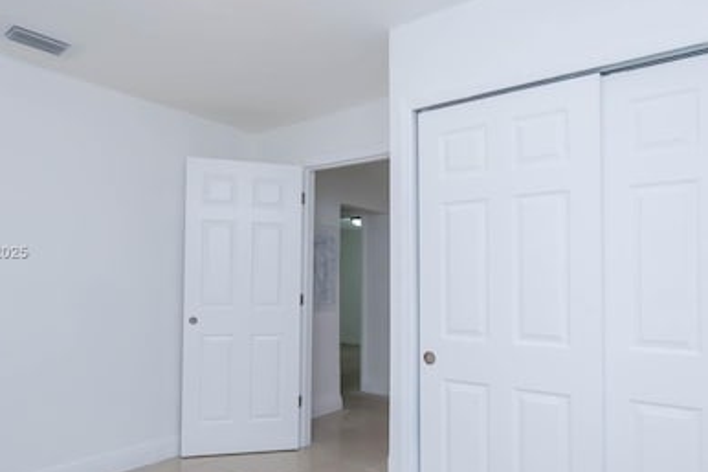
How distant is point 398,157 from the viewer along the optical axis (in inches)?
95.5

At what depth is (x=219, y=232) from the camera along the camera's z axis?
3743 millimetres

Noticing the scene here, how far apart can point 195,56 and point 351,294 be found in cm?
747

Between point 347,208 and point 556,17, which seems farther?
point 347,208

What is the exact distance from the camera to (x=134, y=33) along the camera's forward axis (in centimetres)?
270

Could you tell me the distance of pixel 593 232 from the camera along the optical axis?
1.87m

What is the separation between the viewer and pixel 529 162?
205cm

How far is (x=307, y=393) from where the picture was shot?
387cm

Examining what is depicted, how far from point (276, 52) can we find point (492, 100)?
1.36 metres

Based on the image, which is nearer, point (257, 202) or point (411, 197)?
point (411, 197)

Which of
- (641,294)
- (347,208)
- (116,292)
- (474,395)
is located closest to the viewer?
(641,294)

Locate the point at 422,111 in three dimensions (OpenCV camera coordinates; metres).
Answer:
(0.35, -0.62, 2.41)

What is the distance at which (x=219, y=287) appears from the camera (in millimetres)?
3709

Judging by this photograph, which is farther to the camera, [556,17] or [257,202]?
[257,202]

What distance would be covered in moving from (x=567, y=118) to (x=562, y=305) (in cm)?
78

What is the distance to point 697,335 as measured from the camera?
5.48 feet

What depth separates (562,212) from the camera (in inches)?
76.8

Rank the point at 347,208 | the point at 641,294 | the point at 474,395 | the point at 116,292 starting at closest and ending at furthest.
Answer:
the point at 641,294 → the point at 474,395 → the point at 116,292 → the point at 347,208

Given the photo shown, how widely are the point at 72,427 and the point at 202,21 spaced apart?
2.60 m

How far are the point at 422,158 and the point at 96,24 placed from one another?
6.01 ft

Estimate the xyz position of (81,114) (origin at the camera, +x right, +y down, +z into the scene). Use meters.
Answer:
(-1.79, -0.79, 3.31)

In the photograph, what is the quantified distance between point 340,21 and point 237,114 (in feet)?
5.62

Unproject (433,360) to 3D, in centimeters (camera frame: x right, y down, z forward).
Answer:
(39, 61, 228)
